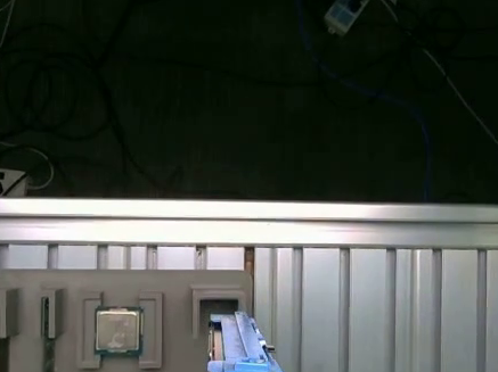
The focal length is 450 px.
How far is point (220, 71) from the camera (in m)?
1.184
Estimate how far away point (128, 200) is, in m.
0.365
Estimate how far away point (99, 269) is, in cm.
36.3
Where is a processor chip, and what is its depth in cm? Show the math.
Position in the image: (119, 336)
Edges: (119, 307), (119, 354)
Span in the image = 354 − 307 = 47 px
Actual span ≈ 3.6 cm
Distance from the camera = focal length × actual span / span in the image = 450 × 3.6 / 47 = 34.5 cm
